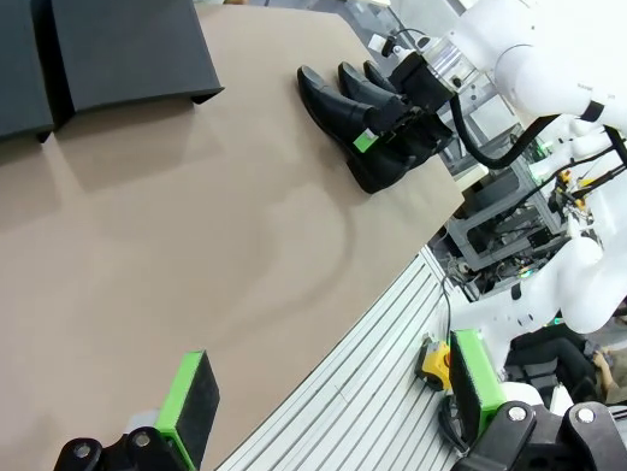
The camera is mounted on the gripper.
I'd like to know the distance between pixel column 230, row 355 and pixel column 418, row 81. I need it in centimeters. Straight line: 46.7 cm.
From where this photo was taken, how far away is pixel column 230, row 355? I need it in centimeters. I'd estimate 46.0 cm.
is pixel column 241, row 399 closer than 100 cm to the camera Yes.
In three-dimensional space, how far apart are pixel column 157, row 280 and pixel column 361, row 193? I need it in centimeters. Just about 42.8 cm.
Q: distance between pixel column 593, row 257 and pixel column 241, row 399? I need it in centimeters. Close to 74.1 cm.
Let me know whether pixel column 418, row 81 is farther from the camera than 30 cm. Yes.
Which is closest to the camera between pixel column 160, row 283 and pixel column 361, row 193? Pixel column 160, row 283 is in front.
